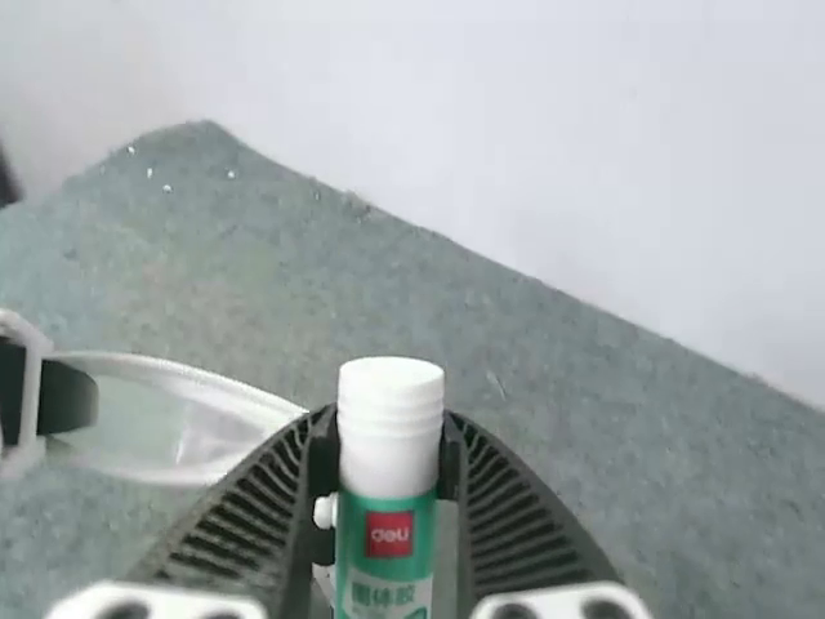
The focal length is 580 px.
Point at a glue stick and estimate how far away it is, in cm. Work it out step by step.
Position in the image: (391, 396)
Endpoints: (340, 487), (434, 489)
Size in pixels = √((434 − 340)² + (489 − 487)²) = 94 px
Actual size ≈ 1.9 cm
Depth = focal length × actual size ÷ size in pixels = 580 × 1.9 ÷ 94 = 11.7 cm
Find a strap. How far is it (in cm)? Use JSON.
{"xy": [67, 409], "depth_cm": 18.8}
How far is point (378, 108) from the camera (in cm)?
53.3
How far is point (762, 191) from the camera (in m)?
0.384
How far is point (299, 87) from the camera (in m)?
0.576
